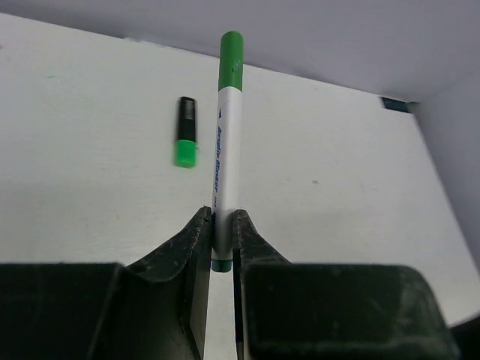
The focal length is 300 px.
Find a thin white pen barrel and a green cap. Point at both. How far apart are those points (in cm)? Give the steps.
Thin white pen barrel: at (229, 112), depth: about 14.7 cm
Green cap: at (230, 74), depth: about 14.9 cm
Gap in the image plane: about 2.0 cm
Depth gap = 14.9 - 14.7 = 0.2 cm
Distance = sqrt(gap in the image plane^2 + depth gap^2) = sqrt(2.0^2 + 0.2^2) = 2.0 cm
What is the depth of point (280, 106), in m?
0.502
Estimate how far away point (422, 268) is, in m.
0.520
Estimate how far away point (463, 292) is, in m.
0.549
